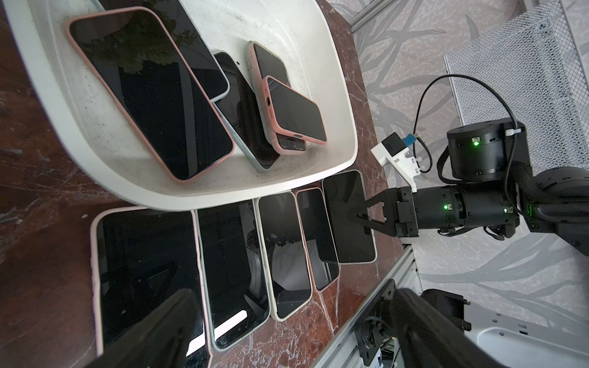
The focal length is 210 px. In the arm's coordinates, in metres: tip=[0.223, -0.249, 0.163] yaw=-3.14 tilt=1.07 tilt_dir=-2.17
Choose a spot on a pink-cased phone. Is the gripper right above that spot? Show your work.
Pink-cased phone: at (95, 14)
Going straight down, the gripper lands at: (182, 280)
Gap right in the image ≈ -0.107 m
Gap up in the image ≈ 0.197 m
Image right, in the arm's axes = (cos(yaw), sin(yaw)) = (cos(-3.14), sin(-3.14)) = (-1.000, -0.002)
Image up, in the arm's axes = (-sin(yaw), cos(yaw)) = (0.002, -1.000)
Move = gap right * image right + gap up * image up = -0.107 * (-1.000, -0.002) + 0.197 * (0.002, -1.000) = (0.107, -0.197) m
Goal = tip + move = (0.223, -0.249) + (0.107, -0.197) = (0.330, -0.446) m
Length of the move = sqrt(0.107^2 + (-0.197)^2) = 0.224 m
Lined up (within 0.02 m)? 0.224 >= 0.02, so no
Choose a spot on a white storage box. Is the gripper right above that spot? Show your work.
White storage box: at (287, 24)
Going straight down, the gripper lands at: (182, 280)
Gap right in the image ≈ 0.100 m
Gap up in the image ≈ 0.383 m
Image right, in the arm's axes = (cos(yaw), sin(yaw)) = (cos(-3.14), sin(-3.14)) = (-1.000, -0.002)
Image up, in the arm's axes = (-sin(yaw), cos(yaw)) = (0.002, -1.000)
Move = gap right * image right + gap up * image up = 0.100 * (-1.000, -0.002) + 0.383 * (0.002, -1.000) = (-0.099, -0.383) m
Goal = tip + move = (0.223, -0.249) + (-0.099, -0.383) = (0.124, -0.632) m
Length of the move = sqrt((-0.099)^2 + (-0.383)^2) = 0.396 m
Lined up (within 0.02 m)? 0.396 >= 0.02, so no
